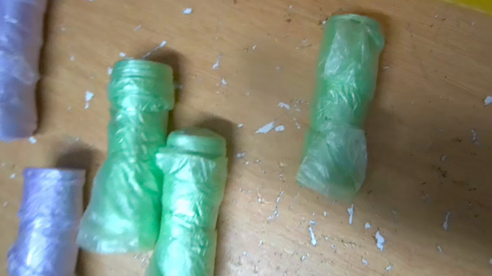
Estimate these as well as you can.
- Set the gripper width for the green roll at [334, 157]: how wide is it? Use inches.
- 1.3 inches
